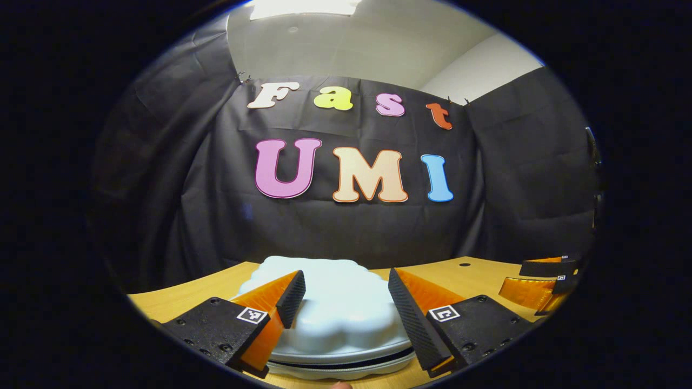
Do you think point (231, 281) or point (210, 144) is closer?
point (231, 281)

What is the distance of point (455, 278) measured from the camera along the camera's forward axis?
0.439 meters

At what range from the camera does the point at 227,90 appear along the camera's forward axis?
0.718 meters

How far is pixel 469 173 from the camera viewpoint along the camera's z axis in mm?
804

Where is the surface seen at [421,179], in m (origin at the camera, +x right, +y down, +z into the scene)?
(0.382, -0.108, 0.792)

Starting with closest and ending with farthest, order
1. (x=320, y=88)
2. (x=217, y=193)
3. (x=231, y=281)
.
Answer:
(x=231, y=281) → (x=217, y=193) → (x=320, y=88)

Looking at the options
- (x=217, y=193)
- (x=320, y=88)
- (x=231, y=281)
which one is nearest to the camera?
(x=231, y=281)

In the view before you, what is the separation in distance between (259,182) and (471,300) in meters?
0.804

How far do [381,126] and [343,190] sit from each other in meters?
0.451

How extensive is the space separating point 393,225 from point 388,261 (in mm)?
187

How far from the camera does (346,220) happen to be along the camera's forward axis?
72.1 centimetres

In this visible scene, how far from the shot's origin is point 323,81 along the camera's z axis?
2.818ft

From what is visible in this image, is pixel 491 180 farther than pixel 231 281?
Yes

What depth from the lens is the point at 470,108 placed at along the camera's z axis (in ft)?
2.835

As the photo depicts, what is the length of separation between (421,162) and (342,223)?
53.2 cm

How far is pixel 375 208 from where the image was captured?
74.0 centimetres

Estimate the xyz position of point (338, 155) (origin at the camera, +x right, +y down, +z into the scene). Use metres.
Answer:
(-0.028, -0.221, 0.769)

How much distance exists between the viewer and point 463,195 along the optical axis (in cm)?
79.0

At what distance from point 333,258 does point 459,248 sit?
2.180ft

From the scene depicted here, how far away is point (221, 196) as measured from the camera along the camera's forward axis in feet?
2.230

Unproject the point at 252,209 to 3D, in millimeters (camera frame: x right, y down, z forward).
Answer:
(-409, 58, 691)

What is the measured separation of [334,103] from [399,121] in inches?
14.98
